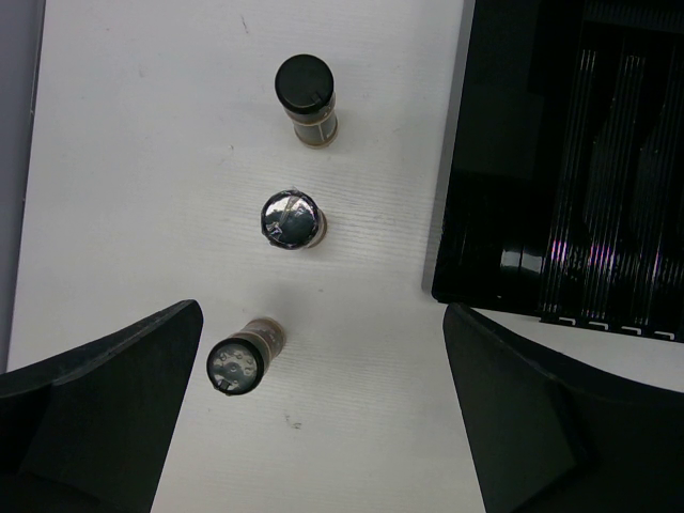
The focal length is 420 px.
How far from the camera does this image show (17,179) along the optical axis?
0.41 m

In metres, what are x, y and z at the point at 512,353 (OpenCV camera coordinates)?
(0.040, 0.021, 0.095)

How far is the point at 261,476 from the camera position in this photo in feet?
1.31

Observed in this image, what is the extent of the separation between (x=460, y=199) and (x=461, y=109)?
82 millimetres

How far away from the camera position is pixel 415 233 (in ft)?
1.28

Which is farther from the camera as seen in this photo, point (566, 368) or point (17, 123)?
point (17, 123)

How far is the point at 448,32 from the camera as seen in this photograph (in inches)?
15.14

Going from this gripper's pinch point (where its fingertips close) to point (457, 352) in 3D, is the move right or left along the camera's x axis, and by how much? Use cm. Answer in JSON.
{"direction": "right", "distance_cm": 4.4}

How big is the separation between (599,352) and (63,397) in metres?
0.43

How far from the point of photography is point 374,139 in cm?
38.8

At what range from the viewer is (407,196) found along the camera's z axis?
0.39 m

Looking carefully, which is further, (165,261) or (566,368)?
(165,261)

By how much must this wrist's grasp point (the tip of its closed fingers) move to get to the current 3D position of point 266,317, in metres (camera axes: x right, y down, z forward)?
(-0.062, 0.035, 0.245)

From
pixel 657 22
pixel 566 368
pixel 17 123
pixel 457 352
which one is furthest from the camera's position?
pixel 17 123

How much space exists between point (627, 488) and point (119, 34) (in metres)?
0.49

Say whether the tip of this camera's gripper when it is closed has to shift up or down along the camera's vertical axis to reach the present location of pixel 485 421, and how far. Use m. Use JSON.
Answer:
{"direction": "down", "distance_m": 0.025}

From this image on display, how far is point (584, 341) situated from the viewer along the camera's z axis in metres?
0.39

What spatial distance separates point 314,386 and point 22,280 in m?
0.30

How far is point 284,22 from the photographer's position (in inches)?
15.31

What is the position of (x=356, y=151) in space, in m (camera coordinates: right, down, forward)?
(0.017, -0.104, 0.389)

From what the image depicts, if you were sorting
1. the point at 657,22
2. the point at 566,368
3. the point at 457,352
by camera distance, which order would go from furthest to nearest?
the point at 657,22, the point at 457,352, the point at 566,368

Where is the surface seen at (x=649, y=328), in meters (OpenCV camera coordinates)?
(0.270, 0.057, 0.357)

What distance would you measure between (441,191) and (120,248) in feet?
1.01

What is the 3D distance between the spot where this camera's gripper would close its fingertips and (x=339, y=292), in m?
0.24

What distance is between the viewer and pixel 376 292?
0.39m

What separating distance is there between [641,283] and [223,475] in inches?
16.77
